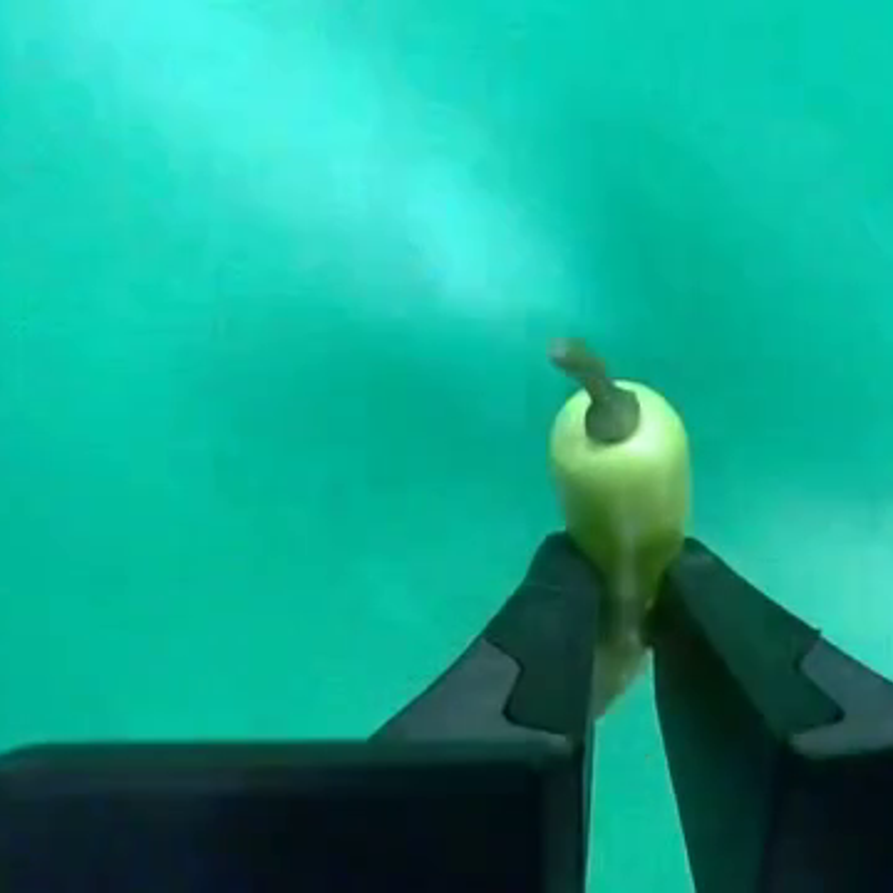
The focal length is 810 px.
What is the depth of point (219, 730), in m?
0.16
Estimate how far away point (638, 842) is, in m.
0.16
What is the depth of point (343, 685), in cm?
15.2
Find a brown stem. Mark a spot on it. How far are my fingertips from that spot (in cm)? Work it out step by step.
Where the fingertips would meet: at (639, 579), depth ≈ 10.9 cm
Brown stem: at (613, 415), depth ≈ 10.0 cm
Forward = object depth - fingertip depth = 10.0 - 10.9 = -0.9 cm
Right of the fingertips ≈ -0.4 cm
Down from the fingertips ≈ -2.2 cm
Distance = √(forward² + right² + down²) = √((-0.9)² + (-0.4)² + (-2.2)²) = 2.4 cm
